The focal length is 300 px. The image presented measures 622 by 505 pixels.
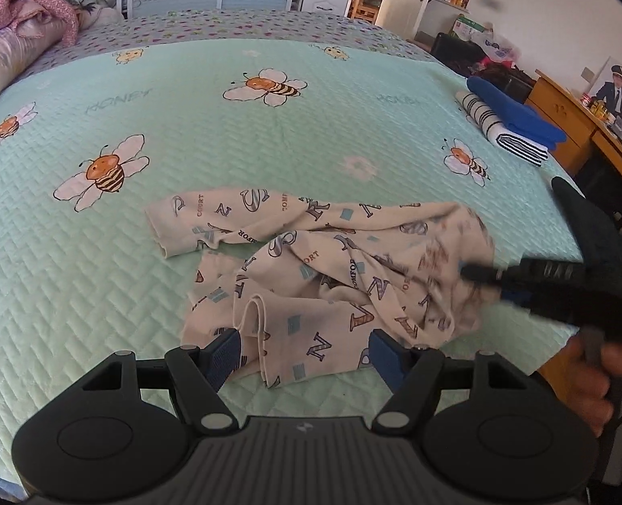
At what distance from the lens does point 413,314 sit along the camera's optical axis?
0.211 meters

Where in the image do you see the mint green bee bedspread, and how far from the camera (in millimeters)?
(229, 149), 351 millimeters

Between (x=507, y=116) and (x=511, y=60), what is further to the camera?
(x=511, y=60)

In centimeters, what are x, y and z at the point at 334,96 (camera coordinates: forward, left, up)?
(50.4, -4.5, 29.2)

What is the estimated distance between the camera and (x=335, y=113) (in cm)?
45.9

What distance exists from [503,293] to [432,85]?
0.784m

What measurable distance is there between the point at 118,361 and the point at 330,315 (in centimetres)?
14.3

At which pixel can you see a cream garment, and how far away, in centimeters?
(309, 262), 21.8 centimeters

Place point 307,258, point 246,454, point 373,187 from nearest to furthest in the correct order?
point 246,454
point 307,258
point 373,187

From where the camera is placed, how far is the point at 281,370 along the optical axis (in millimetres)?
192

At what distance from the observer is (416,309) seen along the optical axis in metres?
0.211

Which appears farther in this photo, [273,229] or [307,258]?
[273,229]

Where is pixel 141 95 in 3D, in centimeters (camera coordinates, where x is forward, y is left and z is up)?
(41.4, 29.7, 28.2)

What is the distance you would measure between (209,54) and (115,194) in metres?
0.498

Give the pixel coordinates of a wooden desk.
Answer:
[567,109]

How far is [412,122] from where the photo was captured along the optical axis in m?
0.508

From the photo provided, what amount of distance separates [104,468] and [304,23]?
1.340 metres

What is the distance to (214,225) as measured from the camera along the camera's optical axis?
10.39 inches

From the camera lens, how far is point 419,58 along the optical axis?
919 mm

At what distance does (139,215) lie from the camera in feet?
0.878
